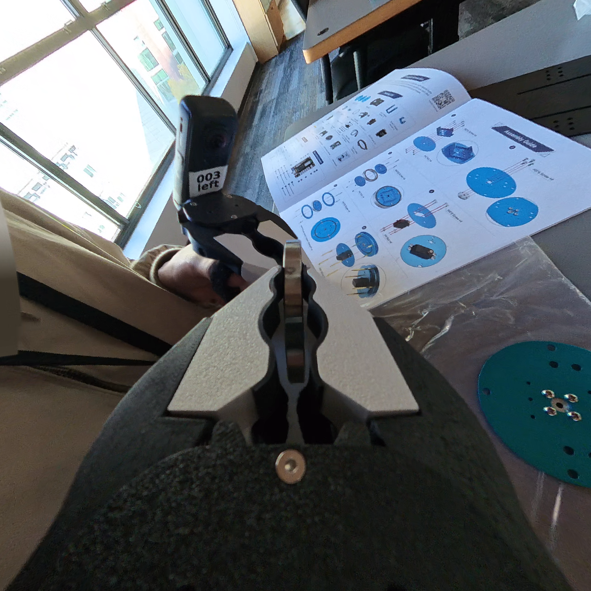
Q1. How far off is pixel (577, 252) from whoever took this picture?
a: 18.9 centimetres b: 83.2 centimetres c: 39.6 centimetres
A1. a

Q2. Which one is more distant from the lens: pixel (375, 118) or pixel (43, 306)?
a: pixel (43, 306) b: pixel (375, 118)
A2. b

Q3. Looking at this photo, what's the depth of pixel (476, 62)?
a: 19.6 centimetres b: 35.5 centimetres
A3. b

